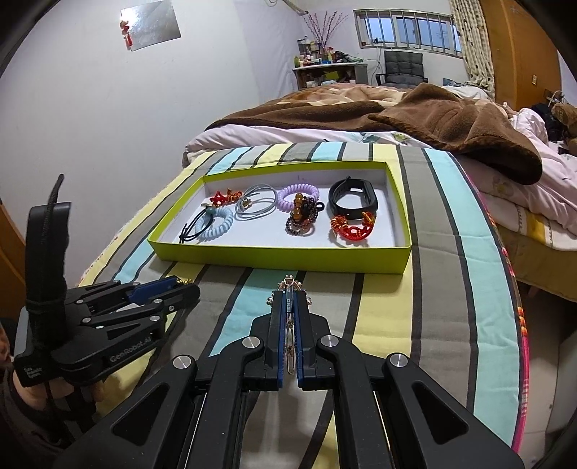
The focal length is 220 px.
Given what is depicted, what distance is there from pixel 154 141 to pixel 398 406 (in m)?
1.513

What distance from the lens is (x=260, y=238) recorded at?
23.9 cm

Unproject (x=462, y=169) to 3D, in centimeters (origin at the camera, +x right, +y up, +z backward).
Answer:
(27.9, 11.6, -25.6)

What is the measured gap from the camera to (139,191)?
1.121 m

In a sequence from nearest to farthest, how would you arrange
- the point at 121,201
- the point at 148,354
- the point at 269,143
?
the point at 148,354
the point at 269,143
the point at 121,201

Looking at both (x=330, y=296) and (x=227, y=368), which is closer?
(x=227, y=368)

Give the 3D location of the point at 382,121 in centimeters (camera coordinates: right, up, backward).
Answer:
(27.4, 34.7, -52.3)

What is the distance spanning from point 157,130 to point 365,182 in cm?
138.1

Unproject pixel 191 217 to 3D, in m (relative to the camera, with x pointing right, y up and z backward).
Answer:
(-0.142, 0.037, -0.307)

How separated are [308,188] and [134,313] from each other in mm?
241

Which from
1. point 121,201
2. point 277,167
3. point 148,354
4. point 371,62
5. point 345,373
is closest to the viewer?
point 345,373

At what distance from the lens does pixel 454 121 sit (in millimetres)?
389

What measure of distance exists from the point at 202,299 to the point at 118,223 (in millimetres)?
1272

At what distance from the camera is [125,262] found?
0.265 m

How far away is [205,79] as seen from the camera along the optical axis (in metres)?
1.206

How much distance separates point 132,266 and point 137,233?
0.085 metres

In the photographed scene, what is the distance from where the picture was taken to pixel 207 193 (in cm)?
34.1

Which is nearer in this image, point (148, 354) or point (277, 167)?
point (148, 354)

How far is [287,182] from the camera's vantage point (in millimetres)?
304

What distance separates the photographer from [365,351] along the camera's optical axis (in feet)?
0.445

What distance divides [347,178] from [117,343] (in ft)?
0.904

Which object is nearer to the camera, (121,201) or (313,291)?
(313,291)

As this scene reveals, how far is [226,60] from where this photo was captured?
1.262 meters
